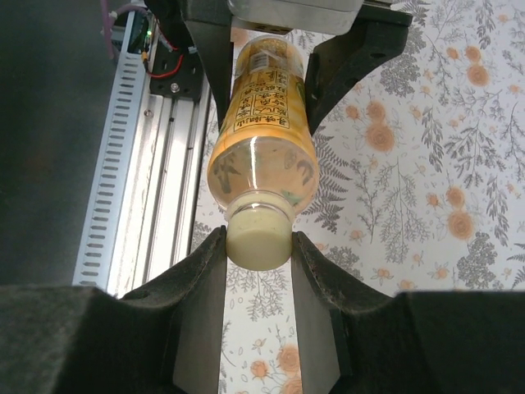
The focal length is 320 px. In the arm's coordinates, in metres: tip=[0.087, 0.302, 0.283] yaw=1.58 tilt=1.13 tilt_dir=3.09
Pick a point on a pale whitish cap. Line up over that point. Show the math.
Pale whitish cap: at (259, 229)
Going straight down, the gripper lands at: (260, 237)
Gap right in the picture ≈ -0.002 m
Gap up in the picture ≈ 0.001 m
Picture right, in the arm's axes = (cos(yaw), sin(yaw)) = (cos(1.58), sin(1.58)) = (-0.009, 1.000)
Picture up, in the arm's axes = (-sin(yaw), cos(yaw)) = (-1.000, -0.009)
Move = gap right · picture right + gap up · picture up = -0.002 · (-0.009, 1.000) + 0.001 · (-1.000, -0.009) = (-0.001, -0.002) m
New position = tip + move = (0.087, 0.302) + (-0.001, -0.002) = (0.086, 0.300) m
Distance to move = √((-0.001)² + (-0.002)²) = 0.002 m
Already lined up (within 0.02 m)? 0.002 < 0.02, so yes
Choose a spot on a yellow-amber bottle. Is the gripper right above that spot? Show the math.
Yellow-amber bottle: at (263, 170)
Going straight down, the gripper lands at: (260, 237)
Gap right in the picture ≈ 0.001 m
Gap up in the picture ≈ 0.032 m
Picture right, in the arm's axes = (cos(yaw), sin(yaw)) = (cos(1.58), sin(1.58)) = (-0.009, 1.000)
Picture up, in the arm's axes = (-sin(yaw), cos(yaw)) = (-1.000, -0.009)
Move = gap right · picture right + gap up · picture up = 0.001 · (-0.009, 1.000) + 0.032 · (-1.000, -0.009) = (-0.032, 0.001) m
New position = tip + move = (0.087, 0.302) + (-0.032, 0.001) = (0.055, 0.303) m
Distance to move = √((-0.032)² + 0.001²) = 0.032 m
Lined up (within 0.02 m)? 0.032 ≥ 0.02, so no
